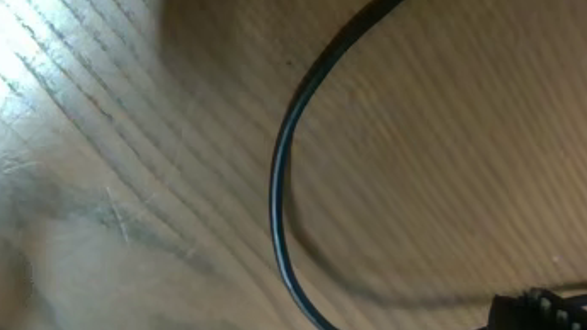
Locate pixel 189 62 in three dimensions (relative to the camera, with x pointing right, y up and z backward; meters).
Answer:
(-0.032, 0.032, -0.167)

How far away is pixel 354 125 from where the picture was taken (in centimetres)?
18.7

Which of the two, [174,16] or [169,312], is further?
[169,312]

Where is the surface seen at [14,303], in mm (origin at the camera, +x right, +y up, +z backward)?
(-106, -53, -203)

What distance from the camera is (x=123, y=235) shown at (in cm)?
19.5

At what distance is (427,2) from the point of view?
16.9 cm

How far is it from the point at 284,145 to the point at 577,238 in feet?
0.412

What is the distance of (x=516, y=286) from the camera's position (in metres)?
0.236

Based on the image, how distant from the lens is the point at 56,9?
0.152 m

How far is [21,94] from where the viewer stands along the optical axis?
16.3 cm

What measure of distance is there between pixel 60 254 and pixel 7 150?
44mm

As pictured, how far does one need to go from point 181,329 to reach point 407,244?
0.310 ft

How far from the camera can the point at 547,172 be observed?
0.209 metres

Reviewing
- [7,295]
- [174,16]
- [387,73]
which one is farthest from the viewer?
[7,295]

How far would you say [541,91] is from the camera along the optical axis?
191 mm

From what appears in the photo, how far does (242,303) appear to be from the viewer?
0.219m

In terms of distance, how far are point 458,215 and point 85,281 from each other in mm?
141

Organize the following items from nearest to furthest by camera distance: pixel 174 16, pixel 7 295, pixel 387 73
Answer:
1. pixel 174 16
2. pixel 387 73
3. pixel 7 295

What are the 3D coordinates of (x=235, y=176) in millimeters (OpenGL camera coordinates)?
(-20, -4, -190)

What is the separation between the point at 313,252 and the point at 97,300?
0.276 feet

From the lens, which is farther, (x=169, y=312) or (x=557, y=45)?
(x=169, y=312)

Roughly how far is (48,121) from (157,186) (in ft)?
0.137

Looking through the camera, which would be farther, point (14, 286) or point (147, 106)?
point (14, 286)
